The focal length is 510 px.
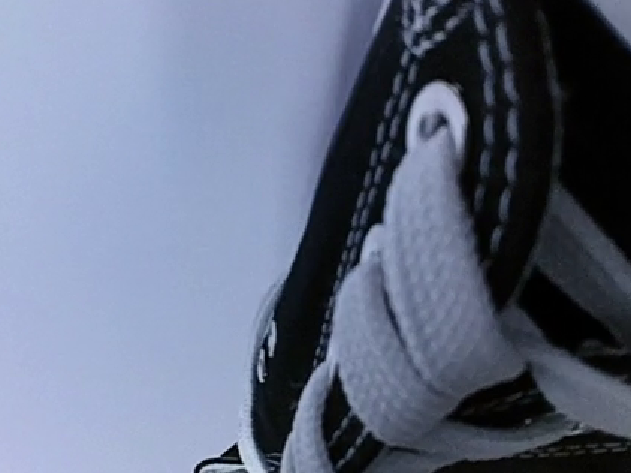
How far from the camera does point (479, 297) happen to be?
56mm

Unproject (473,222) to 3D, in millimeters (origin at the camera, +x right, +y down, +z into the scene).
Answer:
(18, -2, 56)

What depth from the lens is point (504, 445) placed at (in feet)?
0.24

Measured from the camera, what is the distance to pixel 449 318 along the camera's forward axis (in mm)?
58

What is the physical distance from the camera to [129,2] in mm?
140

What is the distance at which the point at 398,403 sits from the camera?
0.206ft

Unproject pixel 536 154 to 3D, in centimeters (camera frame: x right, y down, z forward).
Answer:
(2.4, -0.9, 5.1)

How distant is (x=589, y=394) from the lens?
0.06 meters

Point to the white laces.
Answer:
(417,312)

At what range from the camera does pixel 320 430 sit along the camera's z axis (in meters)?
0.07

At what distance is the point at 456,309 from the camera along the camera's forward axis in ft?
0.19
